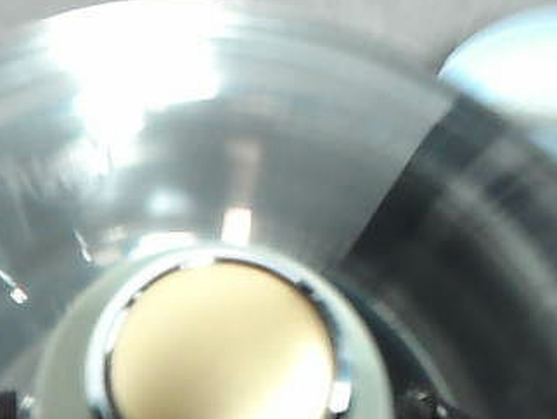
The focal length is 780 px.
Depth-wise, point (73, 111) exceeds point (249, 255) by 8cm.
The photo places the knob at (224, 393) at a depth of 13cm.
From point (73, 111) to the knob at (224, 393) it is 12cm.
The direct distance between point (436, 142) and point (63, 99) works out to 11cm.
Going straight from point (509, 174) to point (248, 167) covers 8cm.
